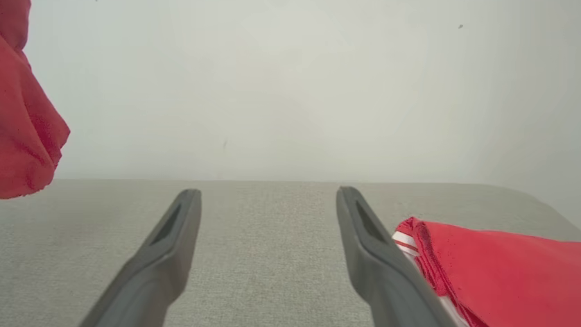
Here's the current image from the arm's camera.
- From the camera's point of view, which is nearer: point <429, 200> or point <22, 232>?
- Point <22, 232>
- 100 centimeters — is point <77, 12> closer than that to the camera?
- Yep
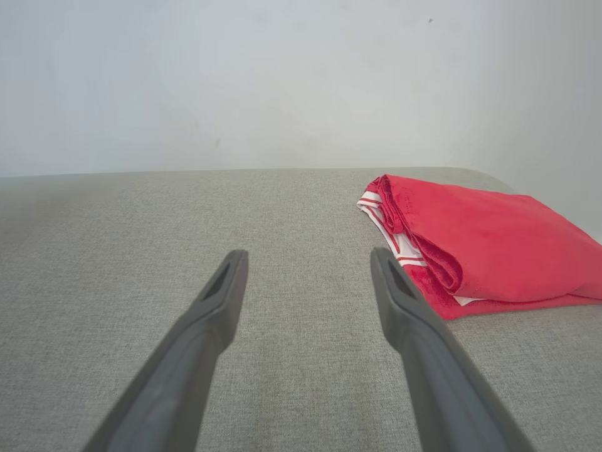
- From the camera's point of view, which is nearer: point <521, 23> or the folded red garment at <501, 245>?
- The folded red garment at <501, 245>
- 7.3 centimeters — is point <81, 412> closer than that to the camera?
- Nope
